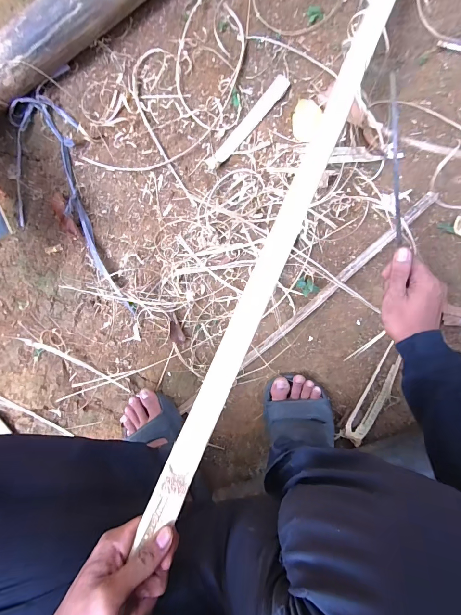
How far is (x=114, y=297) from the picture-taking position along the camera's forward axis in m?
0.59

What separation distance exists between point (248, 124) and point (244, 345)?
411 mm

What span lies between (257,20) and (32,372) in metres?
0.78

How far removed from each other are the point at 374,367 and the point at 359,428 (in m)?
0.12

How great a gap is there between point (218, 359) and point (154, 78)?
0.51 m

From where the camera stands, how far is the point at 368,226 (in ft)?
1.77

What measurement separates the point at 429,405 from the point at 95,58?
748 millimetres

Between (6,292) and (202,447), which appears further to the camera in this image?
(6,292)

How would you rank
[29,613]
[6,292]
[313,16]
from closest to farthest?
[29,613]
[313,16]
[6,292]

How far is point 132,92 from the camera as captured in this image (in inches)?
21.55

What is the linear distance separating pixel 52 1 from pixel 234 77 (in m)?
0.29

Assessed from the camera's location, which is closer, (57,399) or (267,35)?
(267,35)

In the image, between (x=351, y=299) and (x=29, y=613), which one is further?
(x=351, y=299)

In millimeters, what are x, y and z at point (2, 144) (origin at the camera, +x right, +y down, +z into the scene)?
(-441, -314, 601)

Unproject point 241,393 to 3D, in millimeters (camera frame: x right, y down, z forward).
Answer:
(21, 164, 594)

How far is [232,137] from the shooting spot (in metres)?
0.54

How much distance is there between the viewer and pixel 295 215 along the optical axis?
1.184ft

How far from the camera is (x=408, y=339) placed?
38.5 centimetres

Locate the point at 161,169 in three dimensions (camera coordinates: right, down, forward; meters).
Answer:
(-0.123, -0.248, 0.560)

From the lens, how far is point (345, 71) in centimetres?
39.2

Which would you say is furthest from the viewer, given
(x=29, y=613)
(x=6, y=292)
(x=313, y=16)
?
(x=6, y=292)

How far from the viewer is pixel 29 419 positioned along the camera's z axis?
67.1 cm

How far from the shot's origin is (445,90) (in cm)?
50.4
